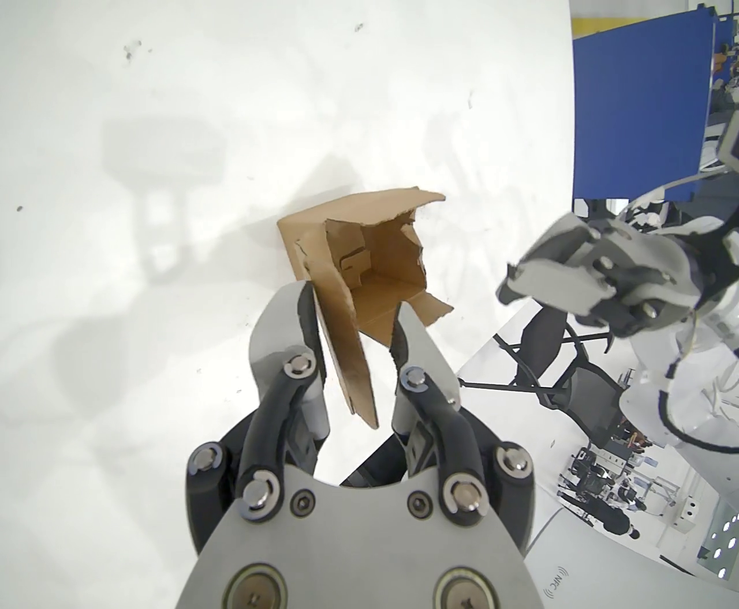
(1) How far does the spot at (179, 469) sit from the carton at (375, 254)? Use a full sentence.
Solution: Measured point to point, the carton at (375, 254) and the spot at (179, 469) are 266 mm apart.
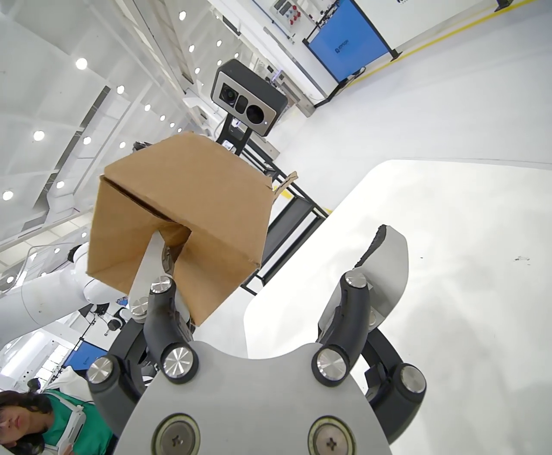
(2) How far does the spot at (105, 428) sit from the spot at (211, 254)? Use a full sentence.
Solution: Measured point to point, the spot at (211, 254) and the spot at (105, 428) are 1414 mm apart.
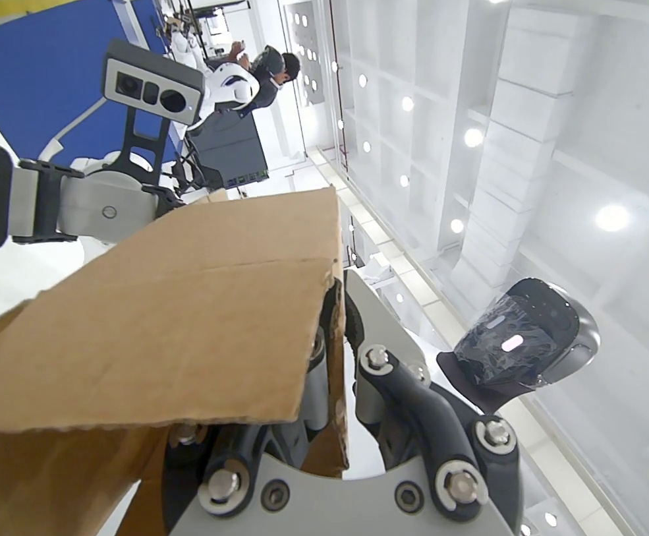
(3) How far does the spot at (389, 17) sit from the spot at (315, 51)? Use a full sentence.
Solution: Measured point to point, the spot at (315, 51) and the spot at (389, 17) are 2318 mm apart.
